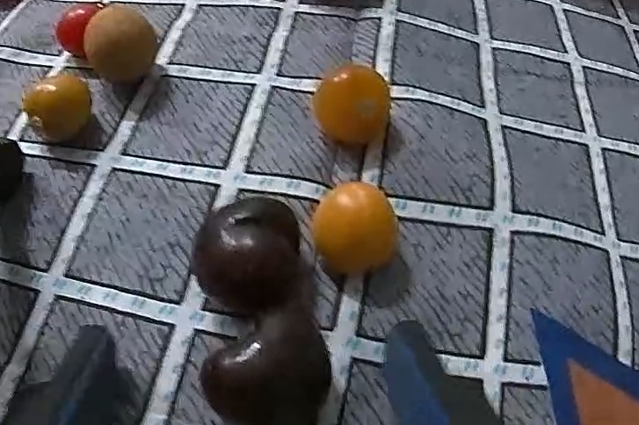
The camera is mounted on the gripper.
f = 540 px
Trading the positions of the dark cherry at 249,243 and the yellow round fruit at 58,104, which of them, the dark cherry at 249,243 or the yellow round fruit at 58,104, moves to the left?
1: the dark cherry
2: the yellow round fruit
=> 1
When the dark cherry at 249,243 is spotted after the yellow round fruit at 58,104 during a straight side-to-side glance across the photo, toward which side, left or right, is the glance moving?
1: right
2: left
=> 1
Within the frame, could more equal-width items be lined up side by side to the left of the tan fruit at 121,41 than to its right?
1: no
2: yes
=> 1
